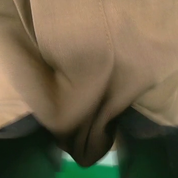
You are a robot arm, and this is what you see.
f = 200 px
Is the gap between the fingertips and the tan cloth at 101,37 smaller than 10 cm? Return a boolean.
True
